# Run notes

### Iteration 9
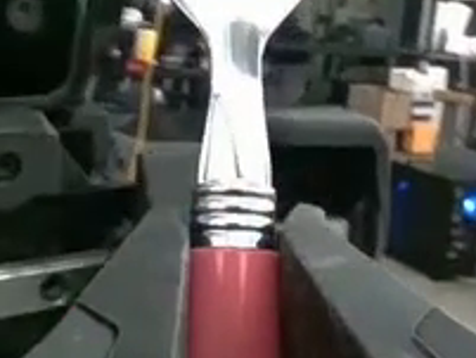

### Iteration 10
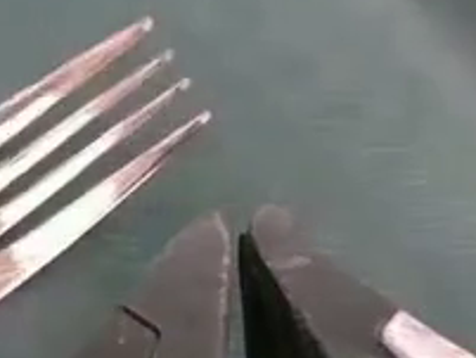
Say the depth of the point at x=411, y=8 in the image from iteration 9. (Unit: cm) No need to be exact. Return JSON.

{"estimate_cm": 592}

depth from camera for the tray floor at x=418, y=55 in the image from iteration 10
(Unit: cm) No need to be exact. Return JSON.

{"estimate_cm": 14}

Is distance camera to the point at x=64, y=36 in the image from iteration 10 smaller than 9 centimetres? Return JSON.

{"estimate": false}

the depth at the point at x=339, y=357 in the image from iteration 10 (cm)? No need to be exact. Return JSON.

{"estimate_cm": 7}

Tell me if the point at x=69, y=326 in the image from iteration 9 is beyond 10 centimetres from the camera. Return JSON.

{"estimate": false}

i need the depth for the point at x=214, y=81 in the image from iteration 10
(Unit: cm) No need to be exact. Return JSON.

{"estimate_cm": 14}

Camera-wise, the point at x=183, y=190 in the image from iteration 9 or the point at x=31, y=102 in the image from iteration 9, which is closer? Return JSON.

{"estimate": "point at x=183, y=190 in the image from iteration 9"}

